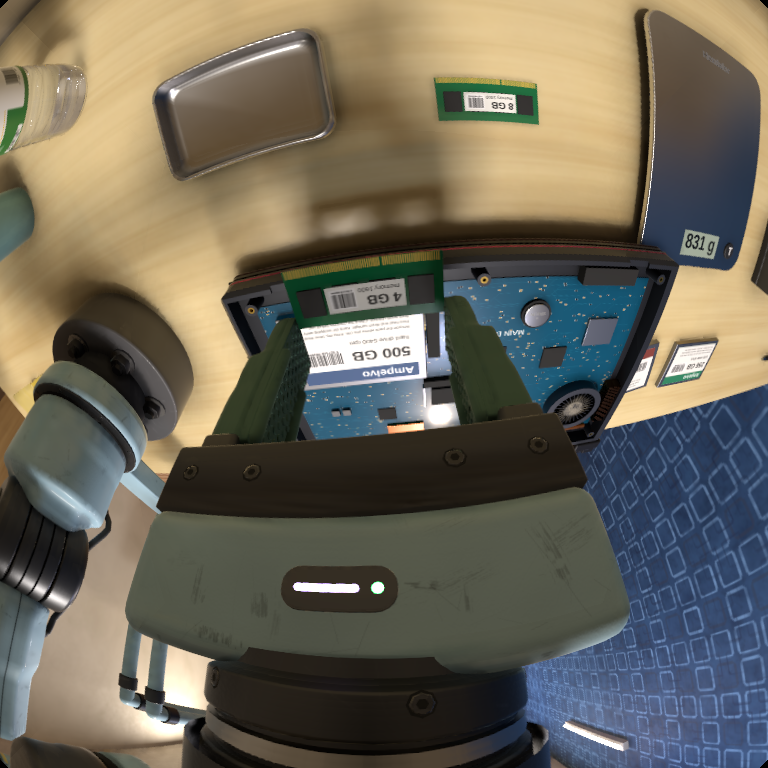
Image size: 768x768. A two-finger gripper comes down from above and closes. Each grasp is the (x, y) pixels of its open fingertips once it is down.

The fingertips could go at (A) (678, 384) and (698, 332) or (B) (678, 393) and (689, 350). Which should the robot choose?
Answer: A

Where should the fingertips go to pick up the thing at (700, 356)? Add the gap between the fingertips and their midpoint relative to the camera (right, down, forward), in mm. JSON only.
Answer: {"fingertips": [[676, 385], [701, 332]], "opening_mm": 90, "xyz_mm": [394, -31, 286]}

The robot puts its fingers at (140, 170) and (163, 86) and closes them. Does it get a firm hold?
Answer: No

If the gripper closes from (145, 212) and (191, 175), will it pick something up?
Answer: No

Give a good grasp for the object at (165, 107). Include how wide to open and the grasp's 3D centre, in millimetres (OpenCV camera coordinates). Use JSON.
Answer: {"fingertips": [[232, 47], [259, 166]], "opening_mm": 90, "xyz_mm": [-86, -171, 133]}

